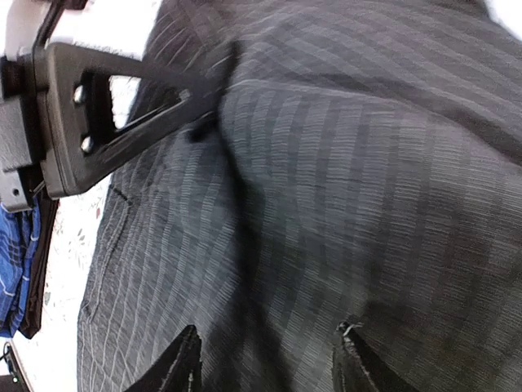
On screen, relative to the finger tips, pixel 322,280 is higher.
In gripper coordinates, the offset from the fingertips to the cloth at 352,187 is 3 centimeters right, 5 centimeters up and 3 centimeters forward.
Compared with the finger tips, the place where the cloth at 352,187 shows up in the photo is higher.
